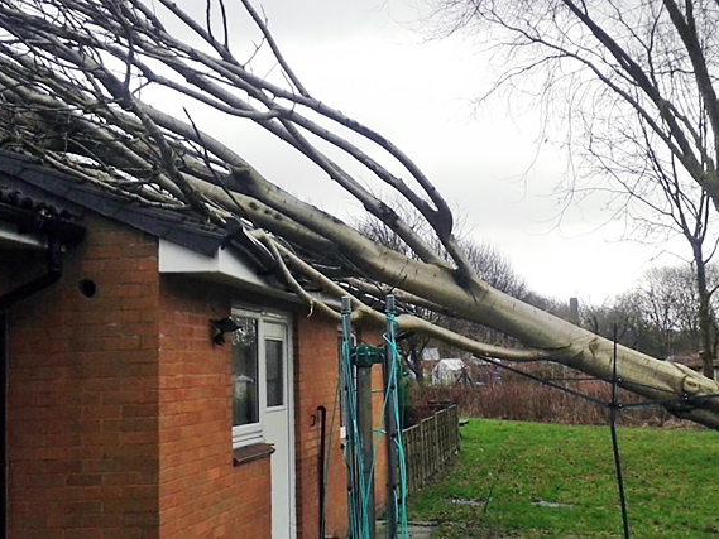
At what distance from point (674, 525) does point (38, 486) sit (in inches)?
342

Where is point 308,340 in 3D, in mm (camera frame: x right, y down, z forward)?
(-555, 777, 9079)

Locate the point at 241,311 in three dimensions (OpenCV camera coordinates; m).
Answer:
(-1.06, 0.38, 7.47)

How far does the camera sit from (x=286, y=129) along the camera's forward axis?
5.75 m

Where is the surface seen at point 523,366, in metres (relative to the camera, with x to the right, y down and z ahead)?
(6.04, 3.58, 30.50)

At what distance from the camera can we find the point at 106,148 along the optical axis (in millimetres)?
6277

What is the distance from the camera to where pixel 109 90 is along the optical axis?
5.28 meters

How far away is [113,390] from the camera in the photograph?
18.1 feet

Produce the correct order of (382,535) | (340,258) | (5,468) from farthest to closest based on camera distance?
(382,535) → (340,258) → (5,468)

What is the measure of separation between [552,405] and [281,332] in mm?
19467

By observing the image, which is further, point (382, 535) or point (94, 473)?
point (382, 535)

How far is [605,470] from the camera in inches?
622

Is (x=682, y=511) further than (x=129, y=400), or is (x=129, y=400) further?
(x=682, y=511)

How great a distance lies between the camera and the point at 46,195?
18.6 feet

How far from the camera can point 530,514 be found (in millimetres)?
11544

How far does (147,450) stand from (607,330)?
3397 cm

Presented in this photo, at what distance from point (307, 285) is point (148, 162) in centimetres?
192

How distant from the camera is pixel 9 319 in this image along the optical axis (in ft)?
18.3

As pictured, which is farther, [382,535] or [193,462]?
[382,535]

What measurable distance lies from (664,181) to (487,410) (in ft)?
36.1

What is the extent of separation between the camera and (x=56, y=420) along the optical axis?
552 cm

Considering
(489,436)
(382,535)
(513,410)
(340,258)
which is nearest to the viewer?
(340,258)

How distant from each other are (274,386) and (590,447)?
1296 cm
